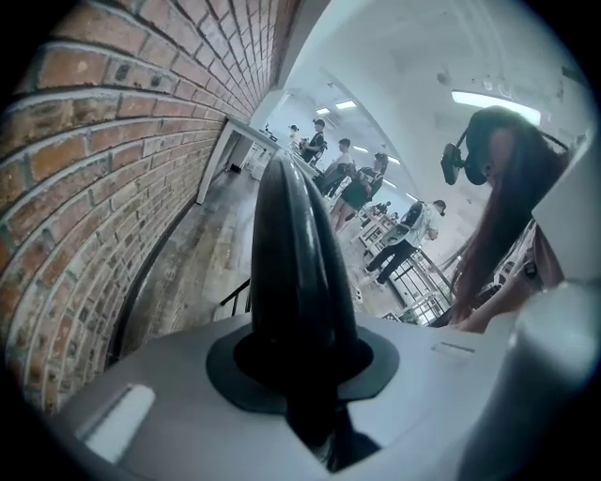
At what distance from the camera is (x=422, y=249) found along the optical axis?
2.42m

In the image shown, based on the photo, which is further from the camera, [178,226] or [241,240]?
[241,240]

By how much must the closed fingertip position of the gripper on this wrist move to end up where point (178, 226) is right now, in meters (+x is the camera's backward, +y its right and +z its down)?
(-0.689, -0.840, -0.123)

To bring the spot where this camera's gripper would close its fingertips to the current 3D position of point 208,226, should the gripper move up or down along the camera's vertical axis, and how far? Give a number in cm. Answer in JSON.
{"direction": "up", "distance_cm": 13.2}

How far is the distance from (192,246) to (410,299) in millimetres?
3704

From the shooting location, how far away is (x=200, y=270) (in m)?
0.72

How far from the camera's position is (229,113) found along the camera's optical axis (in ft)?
2.35

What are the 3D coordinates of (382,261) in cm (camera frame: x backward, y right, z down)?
(-224.3, 143.5, 42.9)

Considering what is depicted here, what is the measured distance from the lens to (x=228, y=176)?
71.40 inches

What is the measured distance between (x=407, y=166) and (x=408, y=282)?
2628mm

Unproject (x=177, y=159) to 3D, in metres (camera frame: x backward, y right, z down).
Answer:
(-0.451, -0.525, -0.335)

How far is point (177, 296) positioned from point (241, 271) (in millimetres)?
435

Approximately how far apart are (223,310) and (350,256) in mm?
2267

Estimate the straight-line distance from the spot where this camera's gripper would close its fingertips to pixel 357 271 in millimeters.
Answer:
2282

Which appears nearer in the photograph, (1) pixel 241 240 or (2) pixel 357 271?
(1) pixel 241 240

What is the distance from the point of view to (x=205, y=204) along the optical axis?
1123 millimetres

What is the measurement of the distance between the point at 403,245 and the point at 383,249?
351 mm

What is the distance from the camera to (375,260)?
2306 mm

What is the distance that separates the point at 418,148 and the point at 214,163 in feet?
12.43

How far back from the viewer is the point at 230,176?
184.5 centimetres

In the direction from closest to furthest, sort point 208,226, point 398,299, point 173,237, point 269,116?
point 173,237 < point 208,226 < point 269,116 < point 398,299

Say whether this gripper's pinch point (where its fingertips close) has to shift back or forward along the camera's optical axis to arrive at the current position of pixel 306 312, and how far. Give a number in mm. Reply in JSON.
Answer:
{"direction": "back", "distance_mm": 46}

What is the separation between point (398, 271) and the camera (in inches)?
112.74

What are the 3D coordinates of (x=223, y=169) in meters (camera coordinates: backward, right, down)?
(-1.797, -1.101, -0.978)

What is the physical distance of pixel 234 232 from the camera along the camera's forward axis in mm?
1128

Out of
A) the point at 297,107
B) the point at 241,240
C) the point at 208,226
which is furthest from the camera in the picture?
the point at 297,107

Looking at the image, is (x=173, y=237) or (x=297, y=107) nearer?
(x=173, y=237)
